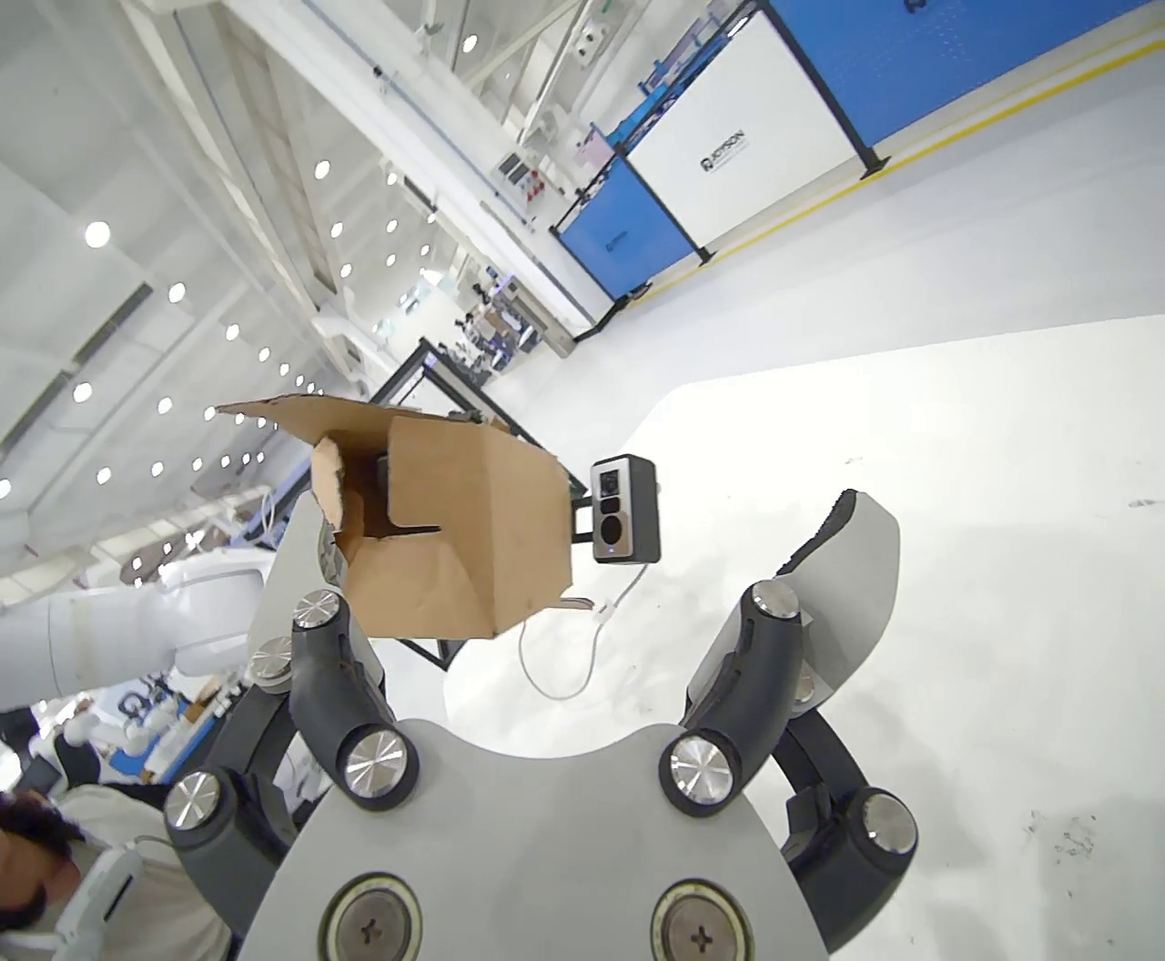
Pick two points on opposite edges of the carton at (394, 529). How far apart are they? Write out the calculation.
True size ≈ 8.7 cm
Edges: (390, 637), (399, 409)
Apparent size = √((399 - 390)² + (637 - 409)²) = 228 px
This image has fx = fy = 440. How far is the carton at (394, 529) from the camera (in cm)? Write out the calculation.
Depth = focal length × true size / apparent size = 440 × 8.7 / 228 = 16.8 cm
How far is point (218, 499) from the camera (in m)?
5.293
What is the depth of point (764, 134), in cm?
261.1
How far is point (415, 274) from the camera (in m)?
5.451
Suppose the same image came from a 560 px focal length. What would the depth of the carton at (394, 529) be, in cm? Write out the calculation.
Depth = focal length × true size / apparent size = 560 × 8.7 / 228 = 21.4 cm
